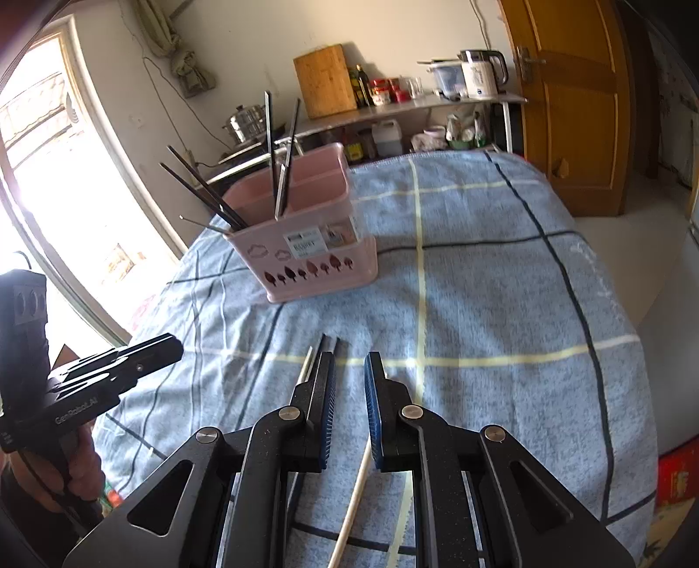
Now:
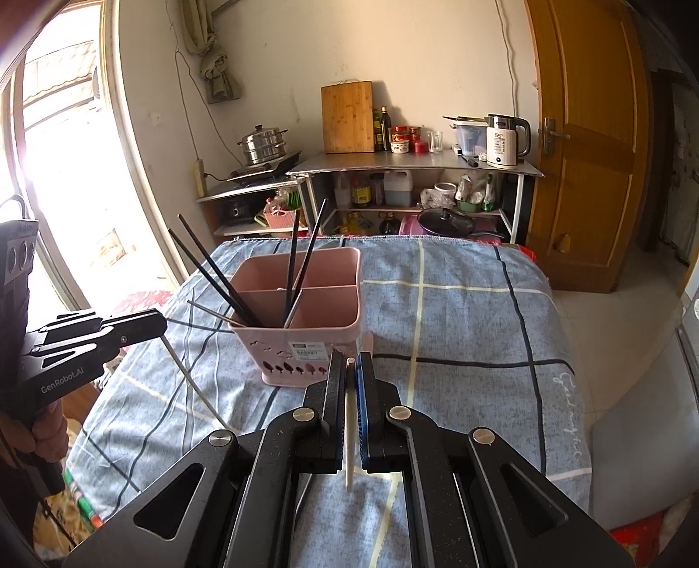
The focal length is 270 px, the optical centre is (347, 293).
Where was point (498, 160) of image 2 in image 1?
[479, 92]
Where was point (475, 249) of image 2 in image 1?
[466, 157]
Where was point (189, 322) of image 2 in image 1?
[195, 277]
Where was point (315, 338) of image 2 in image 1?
[308, 223]
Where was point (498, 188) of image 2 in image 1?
[487, 124]
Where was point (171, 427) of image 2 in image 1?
[181, 372]
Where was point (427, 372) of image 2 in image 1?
[436, 255]
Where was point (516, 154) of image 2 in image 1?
[495, 84]
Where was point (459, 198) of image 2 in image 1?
[450, 138]
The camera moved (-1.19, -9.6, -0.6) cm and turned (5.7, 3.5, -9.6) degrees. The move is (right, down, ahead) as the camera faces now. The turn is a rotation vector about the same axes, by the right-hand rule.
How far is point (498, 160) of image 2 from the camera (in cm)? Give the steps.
Same point in image 1: (479, 92)
Lens distortion: too large to triangulate
Estimated depth ~ 91.8 cm
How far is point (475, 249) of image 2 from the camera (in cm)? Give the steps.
Same point in image 1: (466, 157)
Lens distortion: too large to triangulate
Estimated depth ~ 50.1 cm
